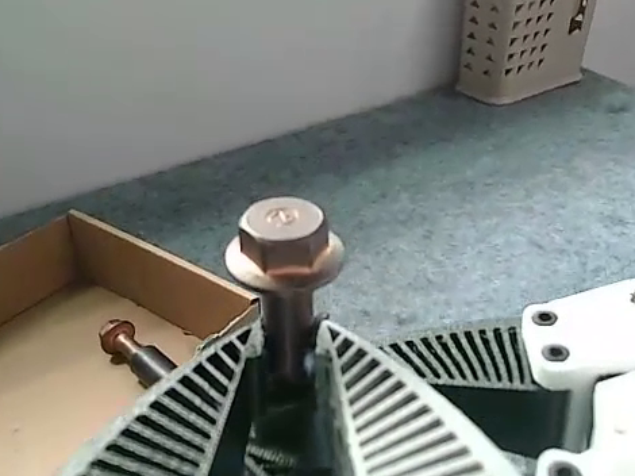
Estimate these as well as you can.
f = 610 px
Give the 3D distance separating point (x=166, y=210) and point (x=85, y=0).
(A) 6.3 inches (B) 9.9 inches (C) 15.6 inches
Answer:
(A)
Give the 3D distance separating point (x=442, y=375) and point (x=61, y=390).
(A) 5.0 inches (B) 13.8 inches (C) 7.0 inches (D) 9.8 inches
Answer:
(D)
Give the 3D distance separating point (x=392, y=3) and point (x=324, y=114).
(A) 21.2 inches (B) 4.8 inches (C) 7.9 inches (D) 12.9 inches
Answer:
(B)
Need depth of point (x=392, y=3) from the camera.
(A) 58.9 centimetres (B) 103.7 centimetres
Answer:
(A)
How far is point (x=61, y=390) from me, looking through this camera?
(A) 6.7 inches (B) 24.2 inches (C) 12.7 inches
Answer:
(C)
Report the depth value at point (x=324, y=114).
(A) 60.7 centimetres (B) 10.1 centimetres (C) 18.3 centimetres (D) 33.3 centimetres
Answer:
(A)
